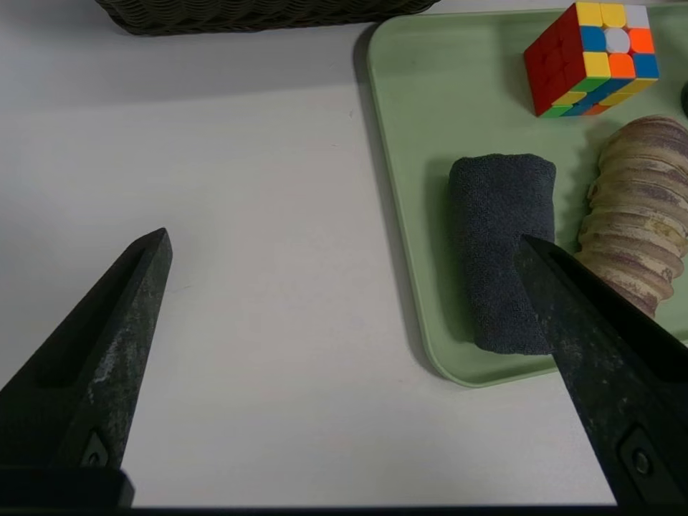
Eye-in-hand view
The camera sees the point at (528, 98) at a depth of 37.0 cm.
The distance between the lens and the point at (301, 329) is 29.7 cm.
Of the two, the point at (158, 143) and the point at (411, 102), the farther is the point at (411, 102).
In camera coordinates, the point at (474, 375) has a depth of 31.7 cm.
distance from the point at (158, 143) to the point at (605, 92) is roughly 31.1 cm
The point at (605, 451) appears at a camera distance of 9.1 cm.
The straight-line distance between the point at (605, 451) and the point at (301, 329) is 22.1 cm.
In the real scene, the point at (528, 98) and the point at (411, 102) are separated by 9.6 cm, point to point.
